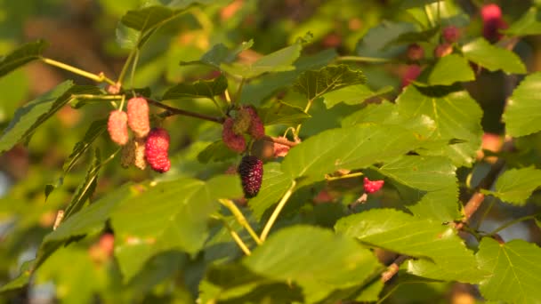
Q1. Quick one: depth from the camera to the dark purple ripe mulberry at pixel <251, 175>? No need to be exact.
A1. It's 60 cm away.

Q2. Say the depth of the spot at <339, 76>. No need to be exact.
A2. It's roughly 62 cm from the lens.

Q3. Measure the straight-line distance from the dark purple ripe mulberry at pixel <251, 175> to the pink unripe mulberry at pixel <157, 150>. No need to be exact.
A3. 5 cm or so.

